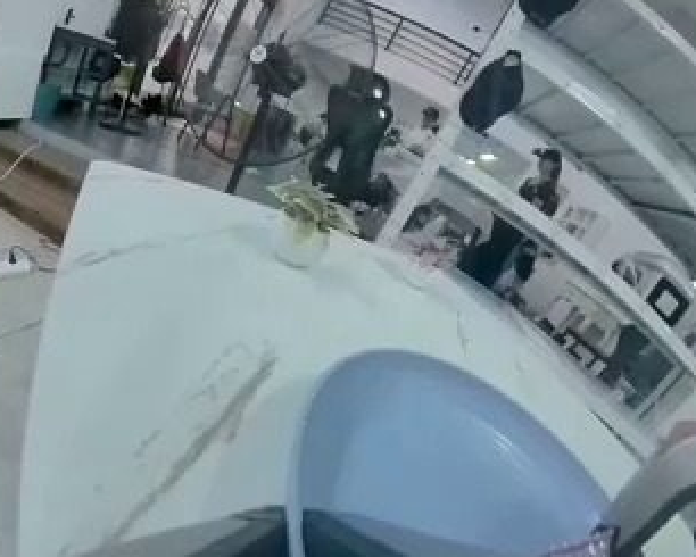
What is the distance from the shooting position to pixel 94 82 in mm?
2601

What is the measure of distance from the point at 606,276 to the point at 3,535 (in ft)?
6.35

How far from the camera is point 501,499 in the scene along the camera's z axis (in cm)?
17.7

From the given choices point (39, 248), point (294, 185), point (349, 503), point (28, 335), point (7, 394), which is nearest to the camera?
point (349, 503)

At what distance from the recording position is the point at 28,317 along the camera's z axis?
914 mm

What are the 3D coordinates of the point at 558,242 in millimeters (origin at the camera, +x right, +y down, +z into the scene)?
(718, -143, 1129)

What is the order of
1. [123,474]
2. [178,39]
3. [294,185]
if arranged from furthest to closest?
[178,39]
[294,185]
[123,474]

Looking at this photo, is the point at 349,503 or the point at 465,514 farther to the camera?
the point at 465,514

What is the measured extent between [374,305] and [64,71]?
135.67 inches

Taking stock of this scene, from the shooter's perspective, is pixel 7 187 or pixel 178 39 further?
pixel 178 39

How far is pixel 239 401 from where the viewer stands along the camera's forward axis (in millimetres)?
149

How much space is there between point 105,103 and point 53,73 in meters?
0.81

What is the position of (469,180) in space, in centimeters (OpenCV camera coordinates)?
(39.7, -32.4, 112.6)

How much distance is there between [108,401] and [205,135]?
3.89 metres

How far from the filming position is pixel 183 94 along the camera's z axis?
3325 mm

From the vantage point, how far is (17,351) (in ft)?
2.58

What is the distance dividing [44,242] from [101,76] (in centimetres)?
237.2

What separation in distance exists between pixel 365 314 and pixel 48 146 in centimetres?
259.2

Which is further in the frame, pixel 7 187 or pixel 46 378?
pixel 7 187

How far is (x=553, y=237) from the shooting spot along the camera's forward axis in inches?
44.49

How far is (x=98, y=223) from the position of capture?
8.77 inches

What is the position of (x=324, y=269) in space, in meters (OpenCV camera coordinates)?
(-0.026, -0.010, 0.379)

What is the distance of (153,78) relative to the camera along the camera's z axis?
3.24m
